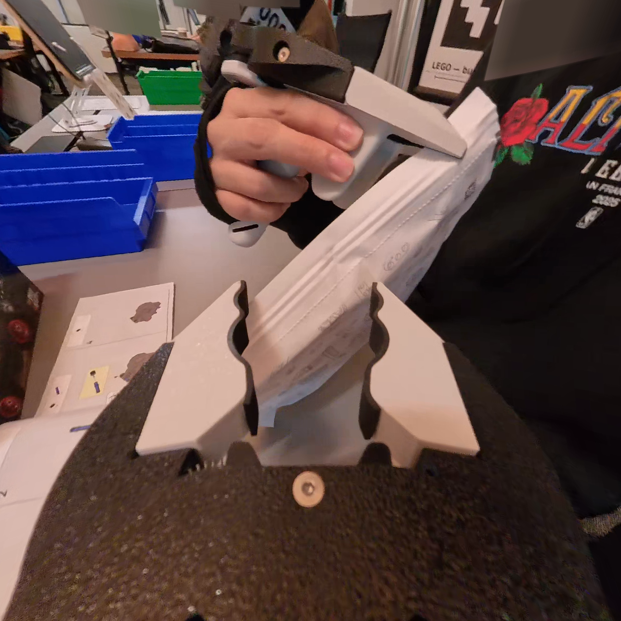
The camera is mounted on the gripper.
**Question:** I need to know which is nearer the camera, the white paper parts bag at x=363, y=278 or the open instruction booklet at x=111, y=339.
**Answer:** white paper parts bag

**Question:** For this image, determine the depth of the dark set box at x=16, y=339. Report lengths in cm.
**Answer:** 29.7

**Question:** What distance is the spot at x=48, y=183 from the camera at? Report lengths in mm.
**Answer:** 504

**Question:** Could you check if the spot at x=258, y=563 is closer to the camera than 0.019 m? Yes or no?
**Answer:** No

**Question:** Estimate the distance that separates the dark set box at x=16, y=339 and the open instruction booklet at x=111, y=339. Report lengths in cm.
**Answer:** 8.8

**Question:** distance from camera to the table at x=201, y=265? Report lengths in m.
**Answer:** 0.440

